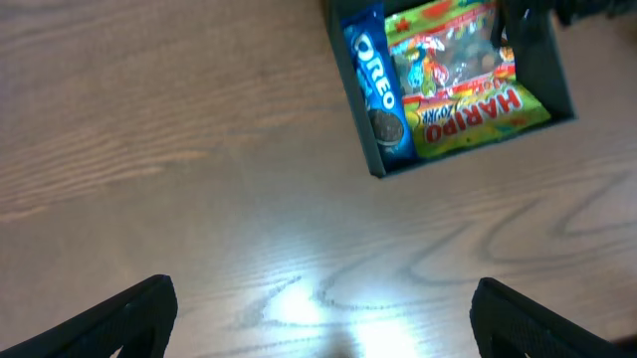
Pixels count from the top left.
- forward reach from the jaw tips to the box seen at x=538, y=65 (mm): 276
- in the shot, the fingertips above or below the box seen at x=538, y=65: below
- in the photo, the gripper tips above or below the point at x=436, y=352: above
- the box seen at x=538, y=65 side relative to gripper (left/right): right
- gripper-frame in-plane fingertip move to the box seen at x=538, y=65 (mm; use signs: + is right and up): (223, 33)
